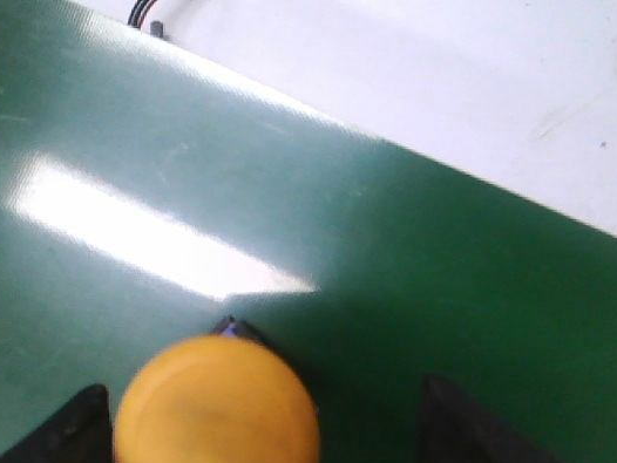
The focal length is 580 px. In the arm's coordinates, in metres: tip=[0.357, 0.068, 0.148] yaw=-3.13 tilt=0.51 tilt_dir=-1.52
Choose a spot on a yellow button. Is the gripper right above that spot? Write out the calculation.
Yellow button: at (216, 434)
Where the gripper would land: (276, 426)
Offset right in the picture ≈ -0.009 m
Offset up in the picture ≈ 0.002 m
Picture right, in the arm's axes = (cos(yaw), sin(yaw)) = (cos(-3.13), sin(-3.13)) = (-1.000, -0.012)
Picture up, in the arm's axes = (-sin(yaw), cos(yaw)) = (0.012, -1.000)
Move = offset right * picture right + offset up * picture up = -0.009 * (-1.000, -0.012) + 0.002 * (0.012, -1.000) = (0.009, -0.002) m
New position = tip + move = (0.357, 0.068) + (0.009, -0.002) = (0.366, 0.066) m
Length of the move = sqrt(0.009^2 + (-0.002)^2) = 0.009 m
Lined up (within 0.02 m)? 0.009 < 0.02, so yes
